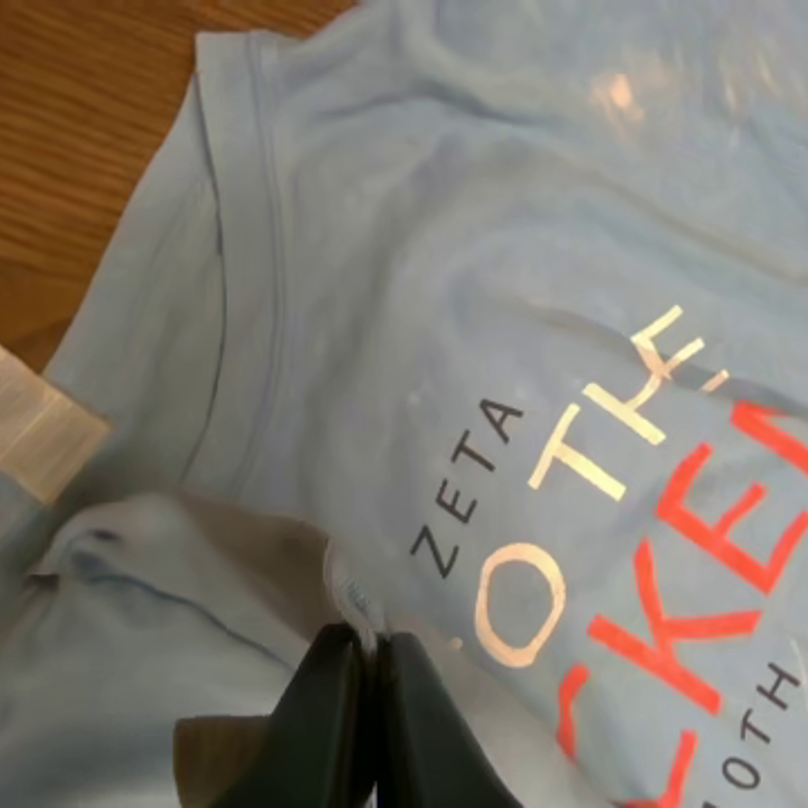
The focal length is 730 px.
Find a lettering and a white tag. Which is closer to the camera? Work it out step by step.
Lettering: at (517, 658), depth: about 23.2 cm
White tag: at (14, 418), depth: about 20.3 cm
Depths: 20.3 < 23.2
Closer to the camera: white tag
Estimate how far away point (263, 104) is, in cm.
20.7
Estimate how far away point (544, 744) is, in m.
0.234
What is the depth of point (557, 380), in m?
0.234
